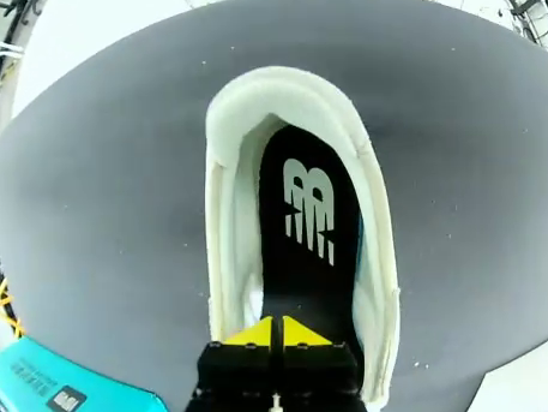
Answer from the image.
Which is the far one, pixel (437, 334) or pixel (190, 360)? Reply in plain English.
Of the two, pixel (437, 334) and pixel (190, 360), the farther is pixel (190, 360).
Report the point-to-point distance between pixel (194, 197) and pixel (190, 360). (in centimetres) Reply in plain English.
The Euclidean distance from pixel (194, 197) to pixel (190, 360) measures 16.3 centimetres.
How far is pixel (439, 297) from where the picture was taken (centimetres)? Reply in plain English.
Pixel (439, 297) appears at a camera distance of 17.2 centimetres.
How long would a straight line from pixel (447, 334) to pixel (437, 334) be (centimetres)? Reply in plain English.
The distance separating pixel (447, 334) and pixel (437, 334) is roughly 1.4 centimetres.
